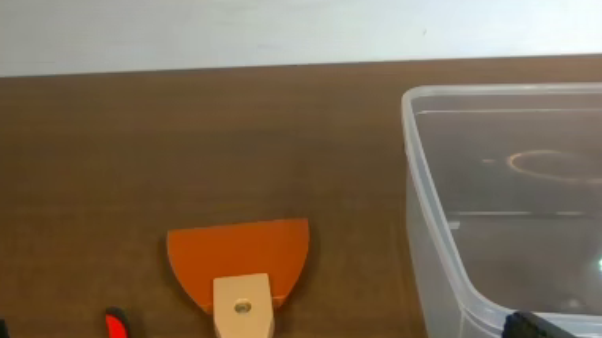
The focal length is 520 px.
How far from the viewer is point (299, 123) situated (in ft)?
1.65

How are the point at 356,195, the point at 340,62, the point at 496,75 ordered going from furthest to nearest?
the point at 340,62 → the point at 496,75 → the point at 356,195

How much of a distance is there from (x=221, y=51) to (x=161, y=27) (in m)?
0.08

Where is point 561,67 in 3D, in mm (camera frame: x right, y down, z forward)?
(287, -113, 589)

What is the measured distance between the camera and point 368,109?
1.712 feet

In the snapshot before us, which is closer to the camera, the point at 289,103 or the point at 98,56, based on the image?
the point at 289,103

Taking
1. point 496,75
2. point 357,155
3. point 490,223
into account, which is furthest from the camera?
point 496,75

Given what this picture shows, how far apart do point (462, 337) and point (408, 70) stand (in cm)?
43.5

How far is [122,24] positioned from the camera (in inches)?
23.27

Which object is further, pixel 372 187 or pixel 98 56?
pixel 98 56

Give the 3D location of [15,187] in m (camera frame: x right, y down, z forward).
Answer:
(-0.249, 0.016, 0.427)

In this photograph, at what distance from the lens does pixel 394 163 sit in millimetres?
443

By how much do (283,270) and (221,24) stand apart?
1.205 ft

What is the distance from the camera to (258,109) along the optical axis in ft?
1.74

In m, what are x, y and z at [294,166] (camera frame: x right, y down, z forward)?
(-0.006, -0.002, 0.442)

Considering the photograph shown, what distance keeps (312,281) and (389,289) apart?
4.8 cm

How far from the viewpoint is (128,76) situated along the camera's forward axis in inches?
24.07

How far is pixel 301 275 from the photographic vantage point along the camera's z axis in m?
0.34

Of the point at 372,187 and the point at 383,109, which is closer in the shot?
the point at 372,187

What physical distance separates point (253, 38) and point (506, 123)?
0.35 metres

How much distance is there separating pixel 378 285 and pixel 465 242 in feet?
0.24

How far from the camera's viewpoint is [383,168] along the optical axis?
43.6 centimetres

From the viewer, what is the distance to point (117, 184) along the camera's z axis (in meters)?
0.43
